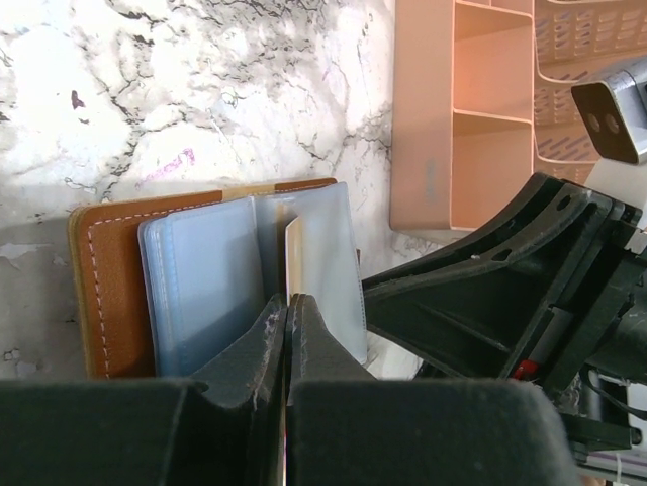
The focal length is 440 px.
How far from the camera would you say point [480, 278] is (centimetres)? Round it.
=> about 20 cm
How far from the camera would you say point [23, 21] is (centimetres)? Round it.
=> about 10 cm
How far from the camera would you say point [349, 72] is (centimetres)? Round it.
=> about 25 cm
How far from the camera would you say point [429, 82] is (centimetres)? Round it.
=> about 31 cm
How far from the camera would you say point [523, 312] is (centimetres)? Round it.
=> about 20 cm
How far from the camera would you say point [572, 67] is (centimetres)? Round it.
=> about 55 cm
